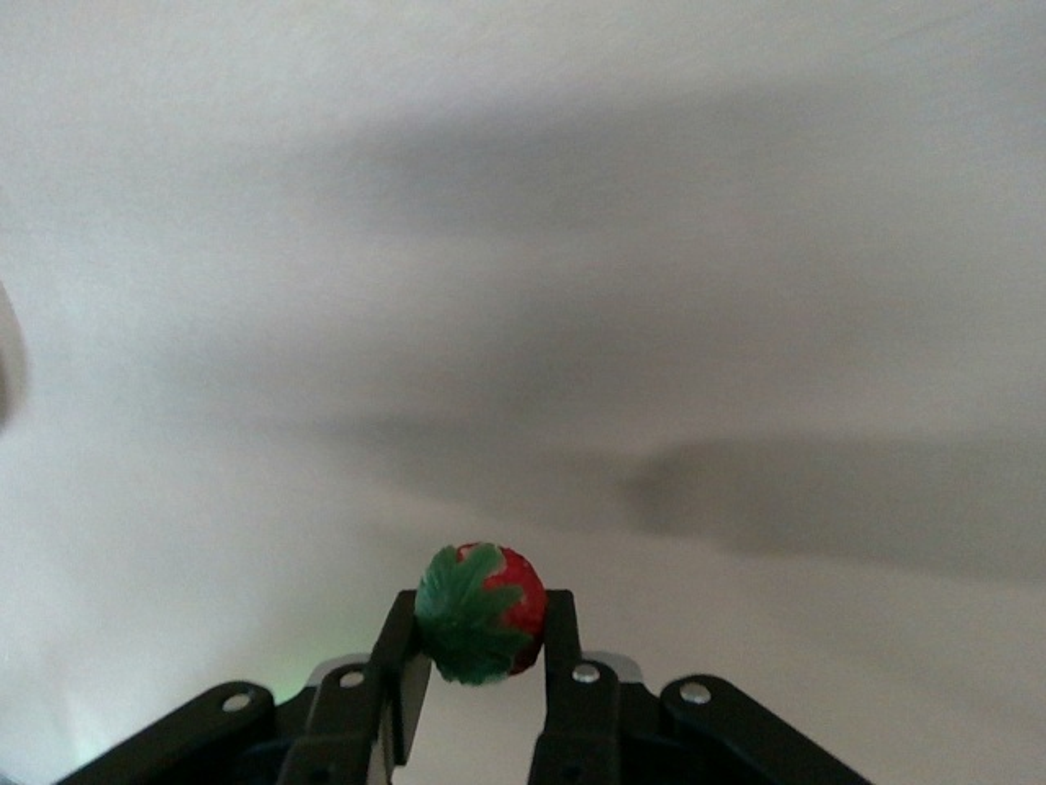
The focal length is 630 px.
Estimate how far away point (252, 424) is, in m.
0.272
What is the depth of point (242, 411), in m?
0.271
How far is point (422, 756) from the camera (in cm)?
32.4
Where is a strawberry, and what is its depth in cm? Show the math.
Position in the image: (481, 612)
Edge pixels: (480, 543), (480, 684)
Span in the image = 684 - 543 = 141 px
True span ~ 3.0 cm
Depth = focal length * true span / span in the image = 630 * 3.0 / 141 = 13.4 cm
